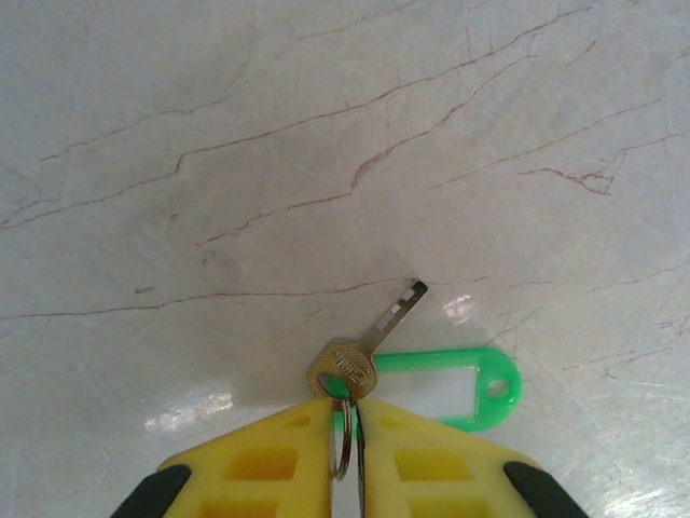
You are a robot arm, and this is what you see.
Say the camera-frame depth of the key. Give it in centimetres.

10 cm

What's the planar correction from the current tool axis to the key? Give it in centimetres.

left 0 cm, up 1 cm

